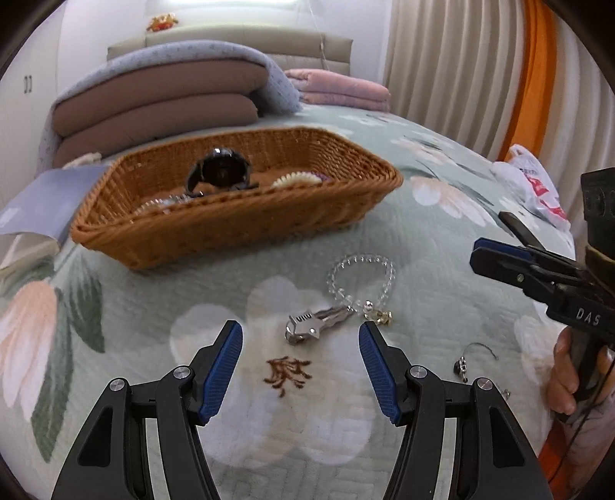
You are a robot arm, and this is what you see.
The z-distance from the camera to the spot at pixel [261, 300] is 0.166 metres.
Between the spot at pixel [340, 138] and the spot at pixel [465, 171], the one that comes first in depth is the spot at pixel [340, 138].
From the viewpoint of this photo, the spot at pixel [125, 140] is 0.417 metres away.
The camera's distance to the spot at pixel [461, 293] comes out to 0.185 metres.
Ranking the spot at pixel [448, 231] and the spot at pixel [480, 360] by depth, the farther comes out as the spot at pixel [448, 231].
